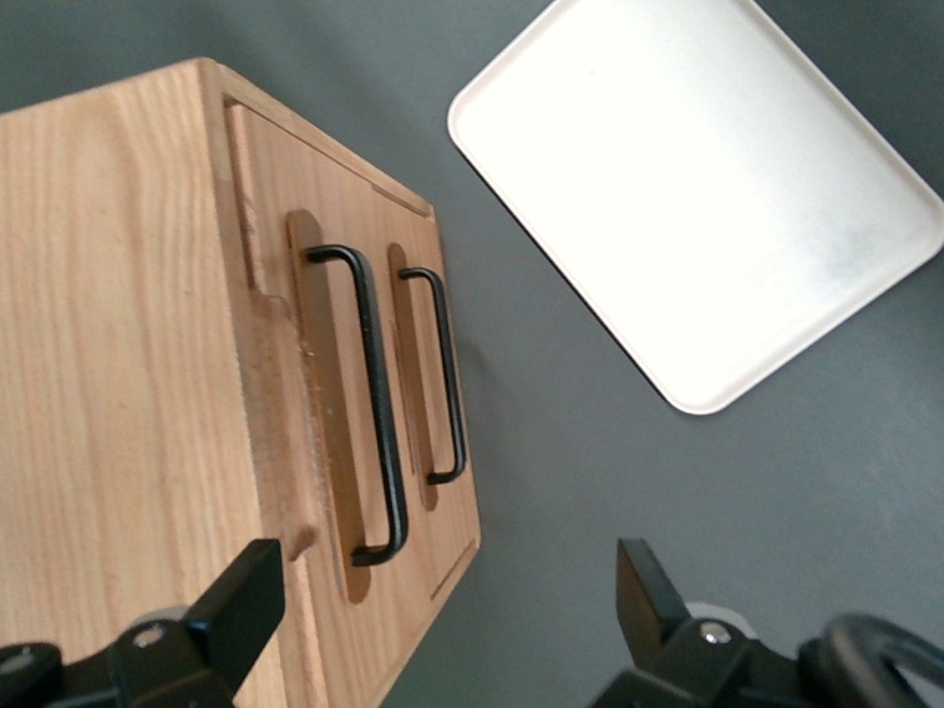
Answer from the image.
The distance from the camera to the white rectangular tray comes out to 50.0 centimetres.
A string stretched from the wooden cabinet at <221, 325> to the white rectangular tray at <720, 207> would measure 42.9 centimetres.
